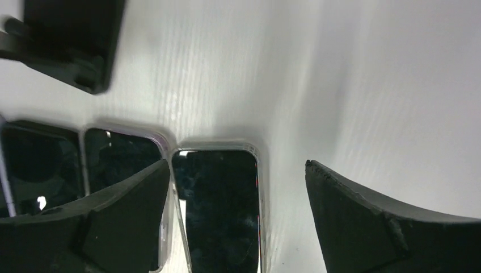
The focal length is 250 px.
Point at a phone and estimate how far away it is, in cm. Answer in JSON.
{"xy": [214, 169], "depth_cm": 19.9}
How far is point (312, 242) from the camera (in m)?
0.219
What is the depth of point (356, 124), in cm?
18.0
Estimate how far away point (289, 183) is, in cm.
20.3
